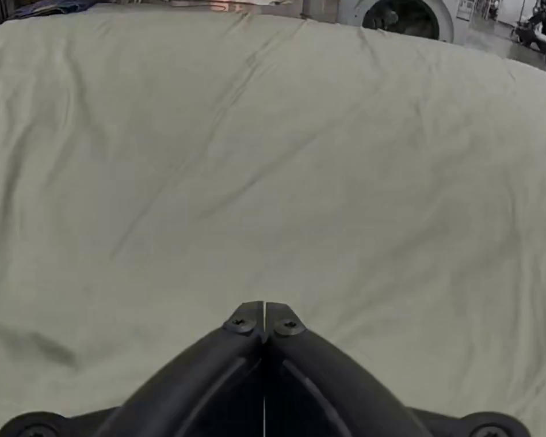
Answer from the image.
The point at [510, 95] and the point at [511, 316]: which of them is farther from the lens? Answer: The point at [510, 95]
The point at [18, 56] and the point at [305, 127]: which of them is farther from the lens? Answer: The point at [18, 56]
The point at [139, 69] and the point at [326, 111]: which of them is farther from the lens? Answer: The point at [139, 69]
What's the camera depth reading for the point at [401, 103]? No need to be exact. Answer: Around 41 centimeters
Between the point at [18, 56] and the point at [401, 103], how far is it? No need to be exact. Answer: Around 71 centimeters
